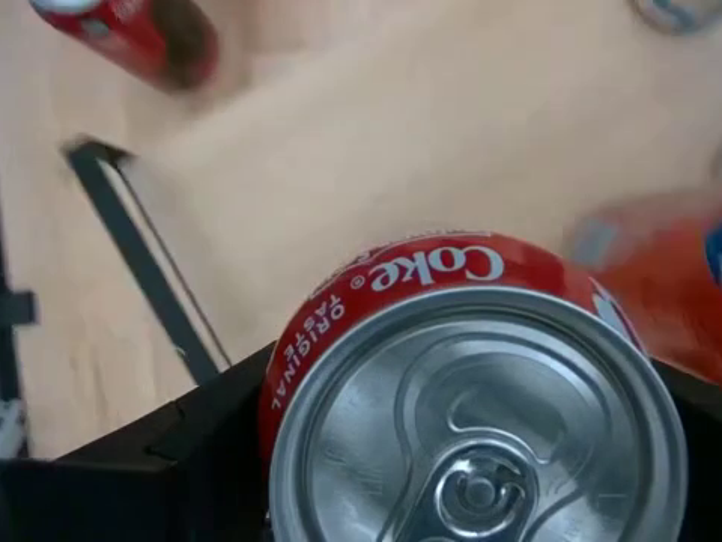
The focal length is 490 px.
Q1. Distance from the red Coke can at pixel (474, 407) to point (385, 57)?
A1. About 18.6 cm, straight-line.

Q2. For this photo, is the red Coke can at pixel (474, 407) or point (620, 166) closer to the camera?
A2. Closer: the red Coke can at pixel (474, 407)

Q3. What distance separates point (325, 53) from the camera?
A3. I'd estimate 21.8 cm.

